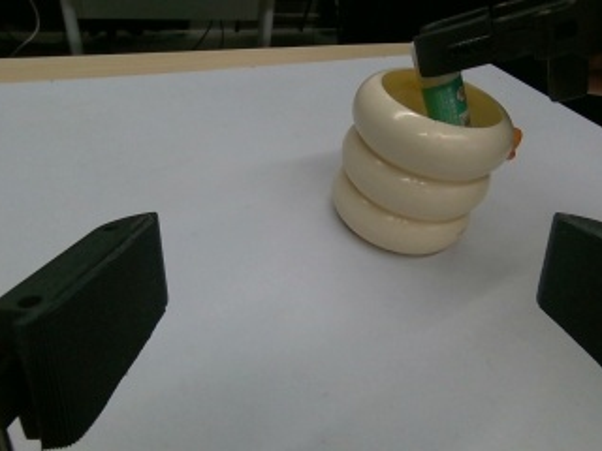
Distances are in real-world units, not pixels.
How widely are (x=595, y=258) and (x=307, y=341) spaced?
167 mm

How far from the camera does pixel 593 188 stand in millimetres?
399

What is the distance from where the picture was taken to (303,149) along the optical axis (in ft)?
1.193

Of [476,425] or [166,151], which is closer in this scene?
[476,425]

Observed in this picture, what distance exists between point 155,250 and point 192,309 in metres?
0.153

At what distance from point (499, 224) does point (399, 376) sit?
17.7 cm

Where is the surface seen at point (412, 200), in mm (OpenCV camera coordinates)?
(68, -16, 245)

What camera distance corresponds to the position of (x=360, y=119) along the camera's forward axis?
0.245 m

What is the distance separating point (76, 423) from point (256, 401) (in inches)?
5.65

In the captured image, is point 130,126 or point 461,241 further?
point 130,126

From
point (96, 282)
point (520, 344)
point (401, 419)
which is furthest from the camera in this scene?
point (520, 344)

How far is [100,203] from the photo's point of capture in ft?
0.914

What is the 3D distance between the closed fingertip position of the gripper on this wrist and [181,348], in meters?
0.141

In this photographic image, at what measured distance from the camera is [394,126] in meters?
0.230

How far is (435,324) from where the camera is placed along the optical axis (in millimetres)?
246

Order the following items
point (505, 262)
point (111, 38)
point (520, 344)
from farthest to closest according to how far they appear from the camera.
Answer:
point (111, 38)
point (505, 262)
point (520, 344)

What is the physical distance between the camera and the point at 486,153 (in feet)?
0.751

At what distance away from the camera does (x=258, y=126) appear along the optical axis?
0.380m

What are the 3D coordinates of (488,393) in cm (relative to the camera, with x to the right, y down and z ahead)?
(10.2, 9.2, 21.6)

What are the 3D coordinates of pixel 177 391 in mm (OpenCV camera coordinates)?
(-58, 79, 196)

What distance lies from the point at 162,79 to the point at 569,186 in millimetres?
421

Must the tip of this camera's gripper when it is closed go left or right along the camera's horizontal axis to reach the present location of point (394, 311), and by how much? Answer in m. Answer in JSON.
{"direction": "right", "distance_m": 0.041}

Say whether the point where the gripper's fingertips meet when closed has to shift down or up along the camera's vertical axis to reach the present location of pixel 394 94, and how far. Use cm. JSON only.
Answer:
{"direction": "up", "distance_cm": 9.1}

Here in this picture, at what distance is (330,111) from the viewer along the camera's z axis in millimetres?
422

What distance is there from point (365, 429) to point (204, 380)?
8.2 centimetres

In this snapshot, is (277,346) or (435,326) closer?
(277,346)

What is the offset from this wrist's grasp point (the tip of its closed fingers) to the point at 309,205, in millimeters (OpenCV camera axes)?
(-10, -17, 199)
